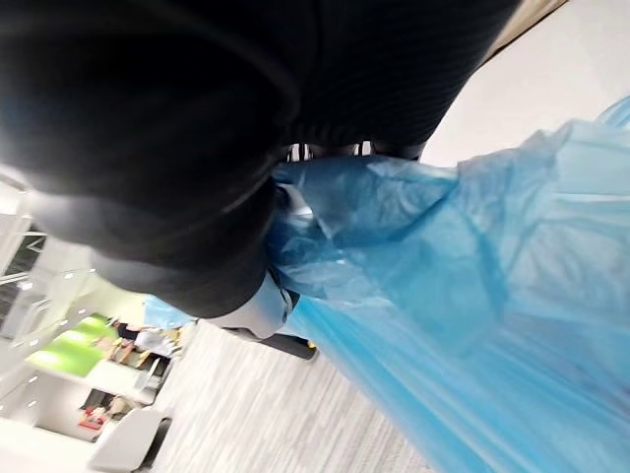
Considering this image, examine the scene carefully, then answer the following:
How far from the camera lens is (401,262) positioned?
9.4 cm

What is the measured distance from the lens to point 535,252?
4.04 inches

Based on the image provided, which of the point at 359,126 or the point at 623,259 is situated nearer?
the point at 359,126

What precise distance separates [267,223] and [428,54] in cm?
4.9

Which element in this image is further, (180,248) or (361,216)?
(361,216)

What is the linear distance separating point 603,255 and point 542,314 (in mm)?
37

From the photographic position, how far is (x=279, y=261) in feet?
0.315

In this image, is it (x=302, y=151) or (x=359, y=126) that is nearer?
(x=359, y=126)

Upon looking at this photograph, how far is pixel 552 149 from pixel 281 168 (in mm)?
85

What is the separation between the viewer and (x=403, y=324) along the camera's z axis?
0.098m

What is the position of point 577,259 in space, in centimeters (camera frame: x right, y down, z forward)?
(9.1, 0.4, 9.9)

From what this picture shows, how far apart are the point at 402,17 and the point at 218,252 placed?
56mm

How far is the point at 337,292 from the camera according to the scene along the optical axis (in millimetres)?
99

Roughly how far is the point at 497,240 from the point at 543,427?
0.056 meters

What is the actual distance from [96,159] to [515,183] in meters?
0.096

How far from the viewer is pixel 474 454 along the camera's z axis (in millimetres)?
101

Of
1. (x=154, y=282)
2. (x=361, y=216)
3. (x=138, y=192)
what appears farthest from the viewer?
(x=361, y=216)

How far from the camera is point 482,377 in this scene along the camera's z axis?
9.0cm

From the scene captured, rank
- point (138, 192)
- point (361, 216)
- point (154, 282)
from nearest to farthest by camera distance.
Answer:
point (138, 192)
point (154, 282)
point (361, 216)

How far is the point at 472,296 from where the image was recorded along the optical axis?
0.302ft

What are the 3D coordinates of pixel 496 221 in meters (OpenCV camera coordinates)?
(0.063, -0.009, 0.099)

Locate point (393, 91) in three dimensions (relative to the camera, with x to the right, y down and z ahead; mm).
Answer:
(18, -32, 61)

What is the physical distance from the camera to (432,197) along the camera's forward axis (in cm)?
9.2
